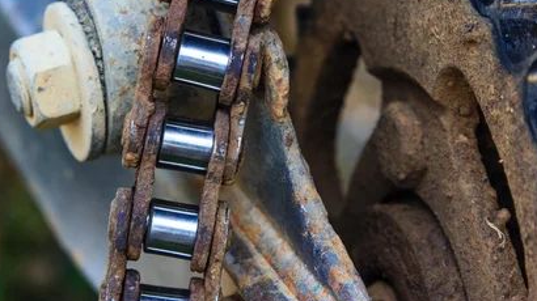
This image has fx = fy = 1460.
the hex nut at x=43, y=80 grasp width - 17 millimeters
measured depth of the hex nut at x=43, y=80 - 266 millimeters
